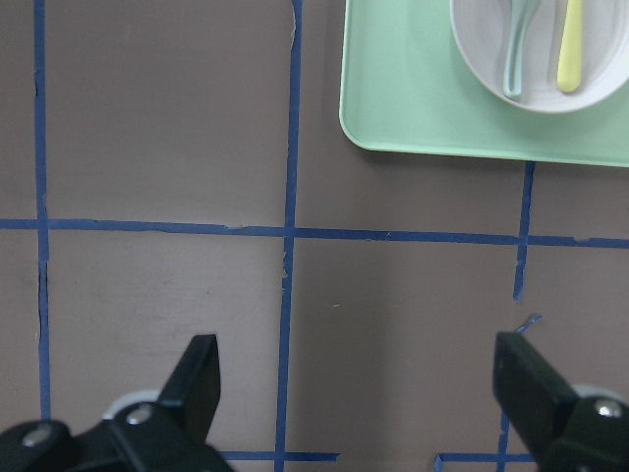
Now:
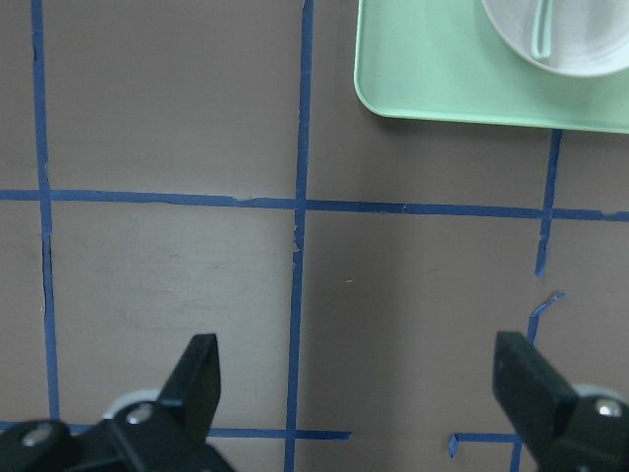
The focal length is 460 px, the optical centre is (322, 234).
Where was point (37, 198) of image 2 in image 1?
[35, 227]
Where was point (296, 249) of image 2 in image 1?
[285, 275]
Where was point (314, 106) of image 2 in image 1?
[302, 140]
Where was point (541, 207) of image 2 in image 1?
[517, 234]
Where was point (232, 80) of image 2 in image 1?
[224, 115]
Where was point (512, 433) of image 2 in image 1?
[495, 452]
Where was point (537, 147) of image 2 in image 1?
[511, 177]
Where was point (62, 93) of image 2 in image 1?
[62, 128]
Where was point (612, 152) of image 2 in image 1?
[582, 183]
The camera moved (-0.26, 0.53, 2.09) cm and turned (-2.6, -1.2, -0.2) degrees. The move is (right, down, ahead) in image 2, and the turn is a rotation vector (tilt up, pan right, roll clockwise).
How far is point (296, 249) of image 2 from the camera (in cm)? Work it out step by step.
Match in image 1: (285, 275)
Lens distortion: small
Without the rotation = (285, 275) rotated by (2.6, 1.2, 0.2) degrees = (295, 254)
Parallax in y = 254 - 249 = 5 px, too small to triangulate
Estimated depth ≈ 44.6 cm
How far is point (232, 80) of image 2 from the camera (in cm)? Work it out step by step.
Match in image 1: (224, 115)
Lens distortion: small
Without the rotation = (224, 115) rotated by (2.6, 1.2, 0.2) degrees = (233, 93)
Parallax in y = 93 - 80 = 13 px
Pixels from centre = 93 - 234 = -141 px
Depth = (focal length · move down - pixels from centre · move ahead) / parallax = (460 · 0.53 - (-141) · 2.09) / 13 = (243.8 - (-294.69)) / 13 = 538.49 / 13 = 41.4 cm
